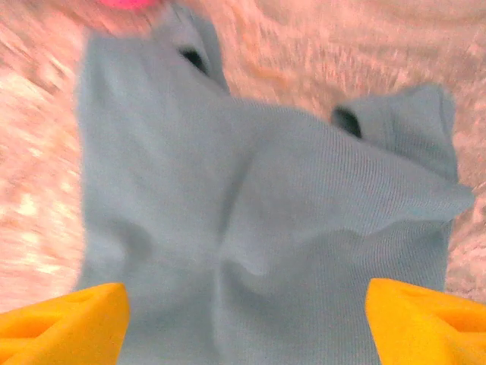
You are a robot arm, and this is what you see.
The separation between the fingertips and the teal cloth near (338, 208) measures 8 centimeters.
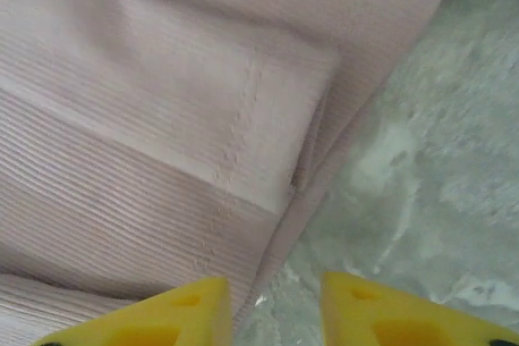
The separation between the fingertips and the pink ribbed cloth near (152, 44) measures 7 centimeters.
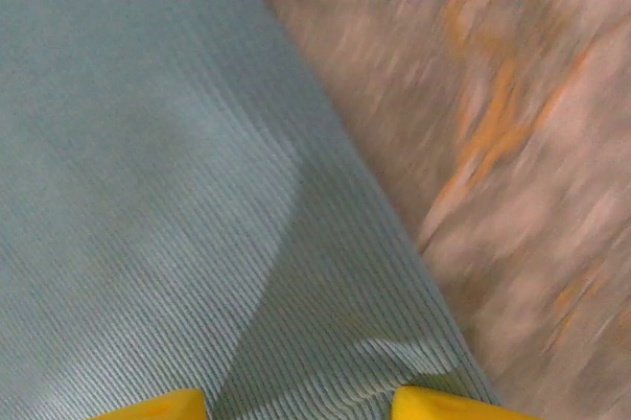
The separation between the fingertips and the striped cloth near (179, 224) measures 5 centimeters.
